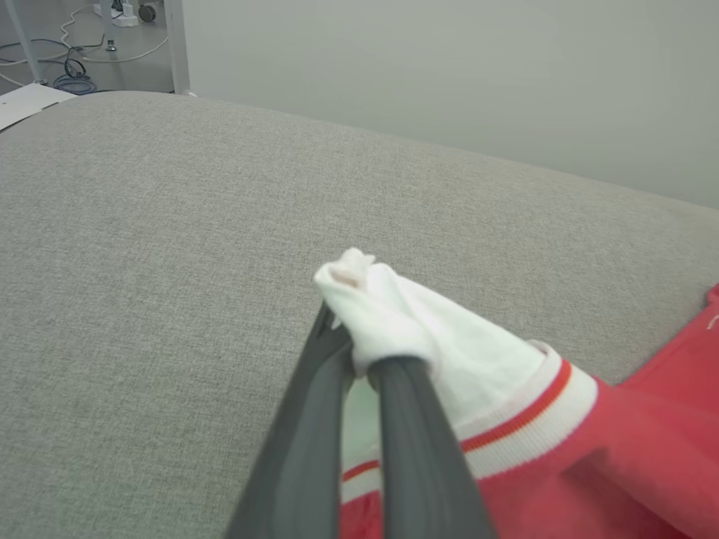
Input: With the point at (x=255, y=402) as zero, what's the depth of the point at (x=387, y=141)?
Output: Around 21.5 centimeters
Input: What's the z-distance of the point at (x=243, y=390) from the camera?
Output: Around 17.7 centimeters
Input: From the camera, how far is the point at (x=675, y=304)?
Output: Around 28.6 centimeters
Input: How do the point at (x=538, y=292) and the point at (x=373, y=193) compare, which is closer to the camera?
Output: The point at (x=538, y=292)
Input: What distance separates the point at (x=538, y=292) from the point at (x=675, y=304)?
Output: Around 12.2 centimeters
Input: If I'm looking through this camera, how far away is the point at (x=112, y=433)?
Output: Around 15.4 centimeters
